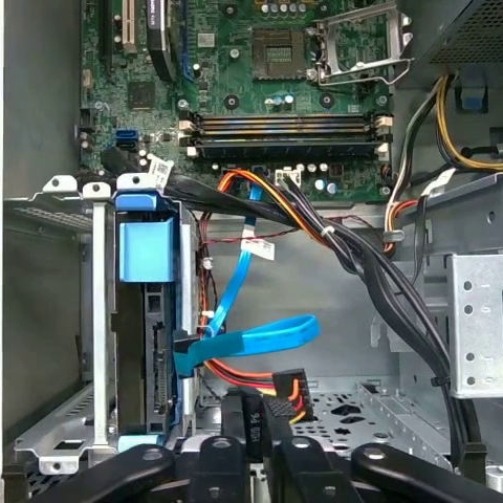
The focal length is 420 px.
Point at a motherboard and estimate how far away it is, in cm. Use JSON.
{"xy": [204, 86], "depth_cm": 32.5}
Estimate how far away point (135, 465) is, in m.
0.101
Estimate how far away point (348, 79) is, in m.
0.323
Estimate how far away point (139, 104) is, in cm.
32.7
